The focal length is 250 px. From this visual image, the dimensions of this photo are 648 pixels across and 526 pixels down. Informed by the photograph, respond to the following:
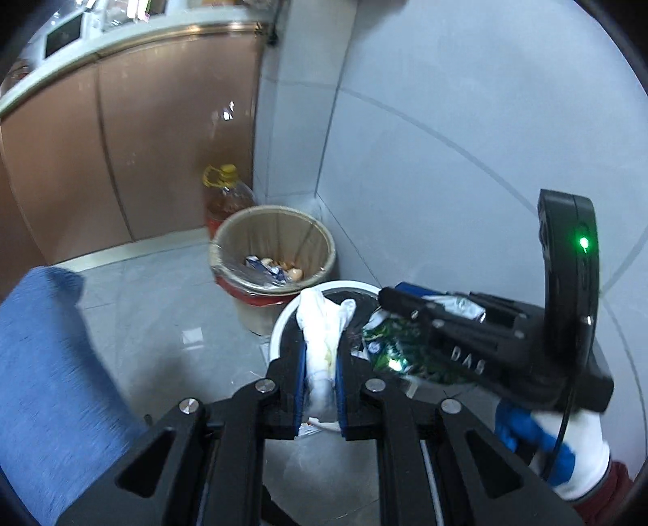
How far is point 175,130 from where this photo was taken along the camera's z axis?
0.504m

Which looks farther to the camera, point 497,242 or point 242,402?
point 497,242

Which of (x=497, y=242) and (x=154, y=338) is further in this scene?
(x=154, y=338)

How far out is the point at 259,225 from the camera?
630 millimetres

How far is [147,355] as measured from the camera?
55.0 centimetres

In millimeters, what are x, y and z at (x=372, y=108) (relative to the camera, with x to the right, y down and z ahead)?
(95, -296, 371)

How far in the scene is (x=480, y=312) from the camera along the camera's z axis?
14.6 centimetres

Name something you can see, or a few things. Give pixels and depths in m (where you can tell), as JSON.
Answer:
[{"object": "black liner", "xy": [291, 334]}, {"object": "beige bin", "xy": [276, 227], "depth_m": 0.651}, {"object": "blue towel-covered table", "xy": [41, 364]}, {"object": "crumpled white tissue", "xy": [324, 324], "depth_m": 0.118}, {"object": "carton", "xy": [389, 344]}, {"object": "yellow-capped oil bottle", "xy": [227, 194], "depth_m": 0.628}]

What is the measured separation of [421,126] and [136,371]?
2.769 feet

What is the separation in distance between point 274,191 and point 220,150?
222 millimetres

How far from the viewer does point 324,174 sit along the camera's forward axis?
23.60 inches

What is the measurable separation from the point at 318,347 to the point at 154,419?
640mm

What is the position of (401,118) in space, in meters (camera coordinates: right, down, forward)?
(0.127, -0.241, 0.319)

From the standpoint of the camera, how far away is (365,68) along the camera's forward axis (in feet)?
1.138

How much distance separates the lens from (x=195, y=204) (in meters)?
0.711

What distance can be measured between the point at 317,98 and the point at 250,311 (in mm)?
516

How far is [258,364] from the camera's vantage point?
612 millimetres

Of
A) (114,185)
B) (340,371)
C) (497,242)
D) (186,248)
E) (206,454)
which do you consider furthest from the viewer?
(186,248)
